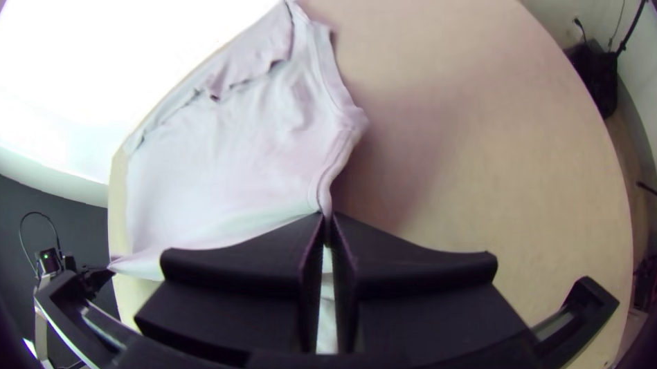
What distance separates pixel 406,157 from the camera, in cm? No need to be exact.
Depth: 22 cm.
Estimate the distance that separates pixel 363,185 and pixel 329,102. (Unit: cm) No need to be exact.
That's roughly 10 cm.
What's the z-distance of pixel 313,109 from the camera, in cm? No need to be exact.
Around 25 cm.
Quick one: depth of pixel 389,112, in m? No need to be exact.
The depth is 0.23 m.
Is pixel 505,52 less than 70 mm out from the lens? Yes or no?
no
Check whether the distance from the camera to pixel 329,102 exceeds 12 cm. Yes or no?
yes
